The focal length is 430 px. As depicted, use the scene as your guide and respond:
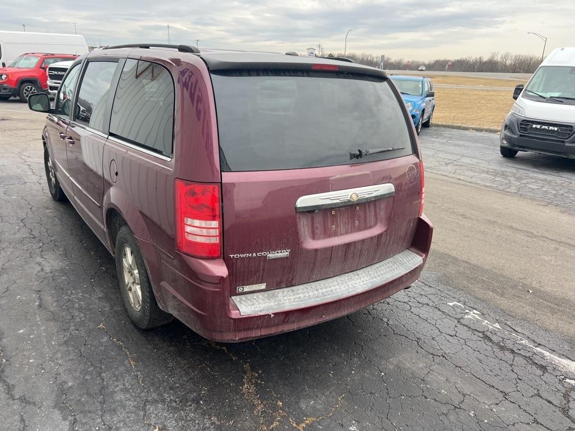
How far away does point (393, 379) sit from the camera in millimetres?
2668

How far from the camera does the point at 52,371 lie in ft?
8.52

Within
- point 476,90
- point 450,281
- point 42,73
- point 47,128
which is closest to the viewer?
point 450,281

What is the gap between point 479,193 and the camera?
7133 mm

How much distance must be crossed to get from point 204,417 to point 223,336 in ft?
1.44

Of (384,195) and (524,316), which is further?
(524,316)

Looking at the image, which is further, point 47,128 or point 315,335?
point 47,128

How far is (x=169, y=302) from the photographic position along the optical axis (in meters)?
2.54

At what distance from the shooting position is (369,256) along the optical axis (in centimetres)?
277

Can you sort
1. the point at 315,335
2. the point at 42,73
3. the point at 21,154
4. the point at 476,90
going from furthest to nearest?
the point at 476,90
the point at 42,73
the point at 21,154
the point at 315,335

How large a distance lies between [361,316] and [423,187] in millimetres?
1097

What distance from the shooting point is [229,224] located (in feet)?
7.28

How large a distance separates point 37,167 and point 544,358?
775cm

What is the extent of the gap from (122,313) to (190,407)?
1157mm

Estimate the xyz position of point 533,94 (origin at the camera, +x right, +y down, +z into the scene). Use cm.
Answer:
(553, -272, 973)

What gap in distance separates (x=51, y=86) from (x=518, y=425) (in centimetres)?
1957

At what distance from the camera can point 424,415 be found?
2.40m

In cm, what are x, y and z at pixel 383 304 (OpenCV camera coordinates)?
(79, 74, 358)

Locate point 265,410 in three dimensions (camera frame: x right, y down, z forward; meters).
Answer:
(-0.12, 1.07, 2.38)

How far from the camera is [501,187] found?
25.1ft

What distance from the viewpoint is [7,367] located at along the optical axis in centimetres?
262

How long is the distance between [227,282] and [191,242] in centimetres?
28

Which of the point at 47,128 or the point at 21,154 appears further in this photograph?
the point at 21,154
